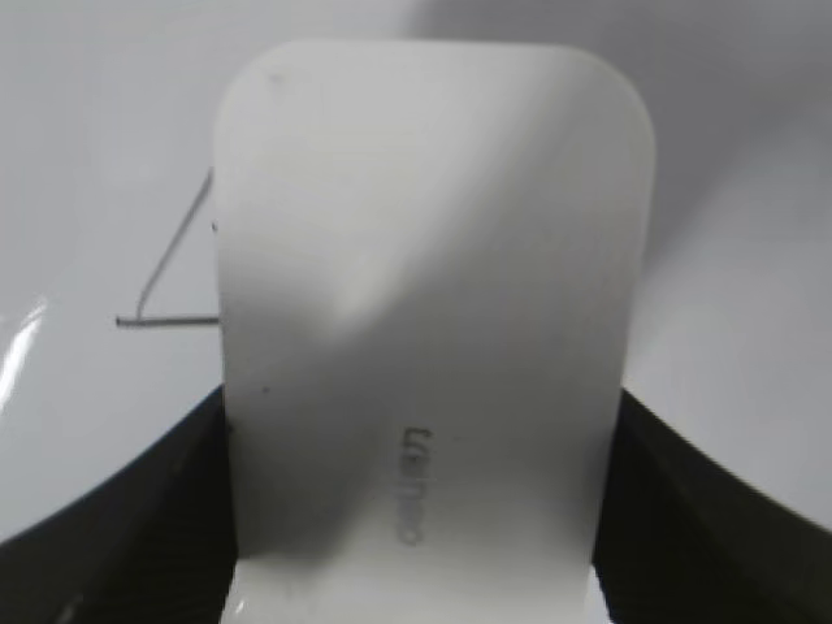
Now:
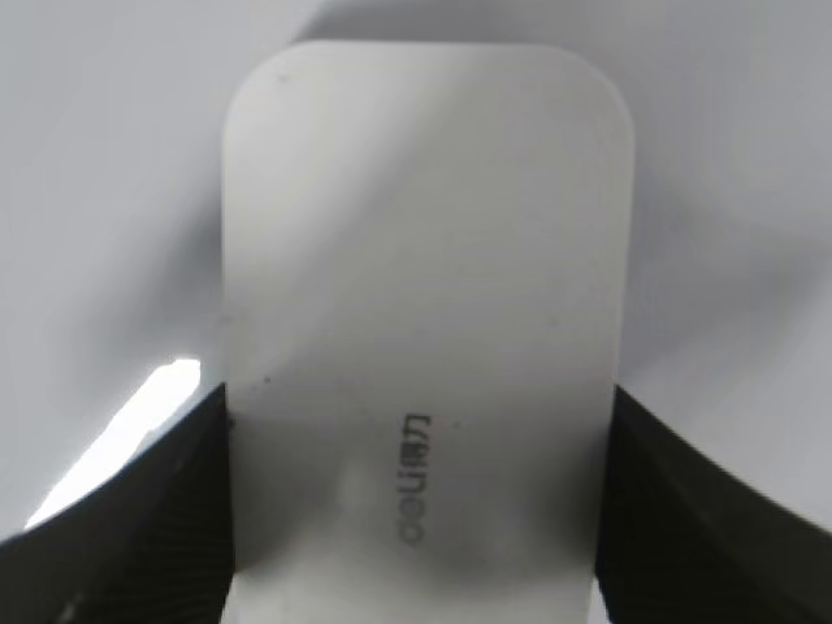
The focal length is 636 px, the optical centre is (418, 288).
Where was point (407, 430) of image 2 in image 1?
moved
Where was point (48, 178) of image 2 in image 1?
[133, 148]
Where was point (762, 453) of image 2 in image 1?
[681, 300]
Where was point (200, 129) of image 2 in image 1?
[214, 101]
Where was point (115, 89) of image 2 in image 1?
[162, 84]
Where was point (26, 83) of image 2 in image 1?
[113, 91]
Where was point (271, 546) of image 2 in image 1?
moved
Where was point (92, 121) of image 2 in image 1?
[152, 108]
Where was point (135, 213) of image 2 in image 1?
[184, 164]
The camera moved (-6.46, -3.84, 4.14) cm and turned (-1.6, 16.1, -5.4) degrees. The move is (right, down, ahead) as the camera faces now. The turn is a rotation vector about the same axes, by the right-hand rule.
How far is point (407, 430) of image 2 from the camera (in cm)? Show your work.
Match in image 1: it moved, so can't triangulate
Estimated depth ~ 9.7 cm
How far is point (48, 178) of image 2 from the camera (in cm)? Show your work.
Match in image 1: (133, 148)
Lens distortion: small
With the camera's turn undone = (133, 148) rotated by (1.6, -16.1, 5.4) degrees = (-104, 59)
Shift in x = -104 - 48 = -152 px
Pixels from centre = -104 - 418 = -522 px
Depth = (focal length * move right - pixels from centre * move ahead) / shift = (636 * (-6.46) - (-522) * 4.14) / (-152) = (-4108.56 - (-2161.08)) / (-152) = -1947.48 / (-152) = 12.8 cm
